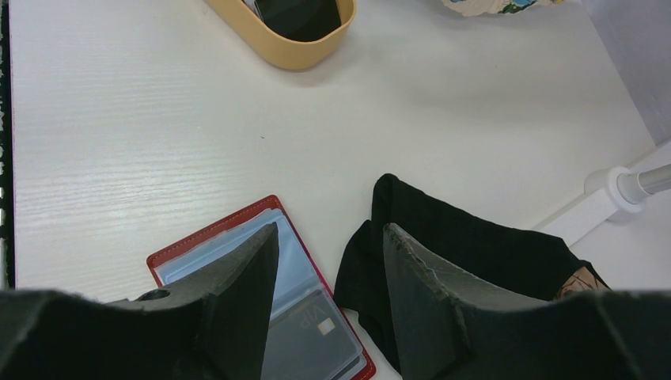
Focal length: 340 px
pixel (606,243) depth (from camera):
14.9 inches
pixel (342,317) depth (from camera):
10.1 inches
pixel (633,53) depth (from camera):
19.8 inches
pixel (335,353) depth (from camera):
9.7 inches
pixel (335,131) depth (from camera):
12.5 inches
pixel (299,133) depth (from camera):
12.0 inches
